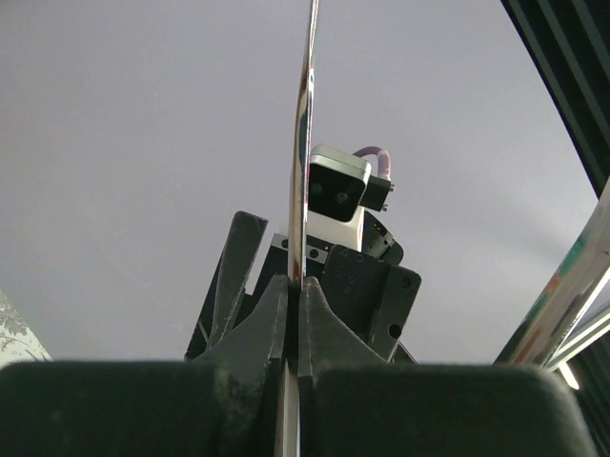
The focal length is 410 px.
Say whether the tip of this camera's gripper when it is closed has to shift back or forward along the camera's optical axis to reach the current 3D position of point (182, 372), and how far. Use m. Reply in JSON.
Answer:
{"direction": "back", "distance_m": 0.116}

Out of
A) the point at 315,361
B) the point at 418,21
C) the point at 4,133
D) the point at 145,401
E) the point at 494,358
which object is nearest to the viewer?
the point at 145,401

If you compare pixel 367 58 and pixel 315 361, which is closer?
pixel 315 361

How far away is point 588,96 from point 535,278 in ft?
4.989

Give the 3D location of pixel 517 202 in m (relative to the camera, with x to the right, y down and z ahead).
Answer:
(0.388, -0.048, 0.749)

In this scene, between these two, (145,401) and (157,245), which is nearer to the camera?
(145,401)

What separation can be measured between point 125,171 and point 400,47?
50.8 cm

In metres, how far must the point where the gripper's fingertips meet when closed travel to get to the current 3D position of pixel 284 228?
0.562

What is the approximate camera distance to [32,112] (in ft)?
2.072

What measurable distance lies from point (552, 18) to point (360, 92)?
161.7cm

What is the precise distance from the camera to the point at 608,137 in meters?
1.887

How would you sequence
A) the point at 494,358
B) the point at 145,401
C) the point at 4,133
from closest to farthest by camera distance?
1. the point at 145,401
2. the point at 4,133
3. the point at 494,358

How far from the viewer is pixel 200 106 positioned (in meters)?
0.677

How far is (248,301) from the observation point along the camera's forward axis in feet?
0.787

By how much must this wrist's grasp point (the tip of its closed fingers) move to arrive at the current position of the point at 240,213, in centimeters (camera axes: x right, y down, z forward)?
(-3.7, -3.0, 11.2)

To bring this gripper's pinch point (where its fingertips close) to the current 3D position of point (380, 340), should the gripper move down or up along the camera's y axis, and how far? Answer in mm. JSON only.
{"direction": "down", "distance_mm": 47}

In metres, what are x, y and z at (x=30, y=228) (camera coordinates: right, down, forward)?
(-0.431, 0.001, 0.635)

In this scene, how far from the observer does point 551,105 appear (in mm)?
745

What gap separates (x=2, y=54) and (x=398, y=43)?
633 millimetres

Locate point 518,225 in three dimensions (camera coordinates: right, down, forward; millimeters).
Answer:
(394, -6, 753)

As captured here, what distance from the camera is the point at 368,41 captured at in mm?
697

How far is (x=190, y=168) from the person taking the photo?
0.679 m

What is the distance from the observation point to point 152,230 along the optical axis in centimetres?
67.1

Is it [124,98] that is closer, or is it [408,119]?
[124,98]

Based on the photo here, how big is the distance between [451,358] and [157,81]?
707 mm

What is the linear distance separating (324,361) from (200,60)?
27.29 inches

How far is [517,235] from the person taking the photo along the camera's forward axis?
29.69 inches
